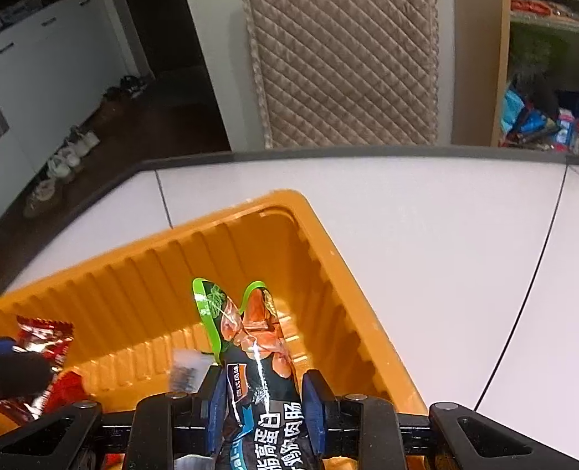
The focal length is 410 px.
**Question:** How far away does the spot at pixel (395, 137) sit from the point where this was shot? Measure in m.
**Answer:** 0.976

**Question:** How far away does the spot at pixel (119, 45) sit from the point where this was shot? Measure in m.
**Answer:** 2.544

**Question:** How far away does the spot at pixel (523, 415) sit from the point where this was shot? Measure in m.
**Answer:** 0.194

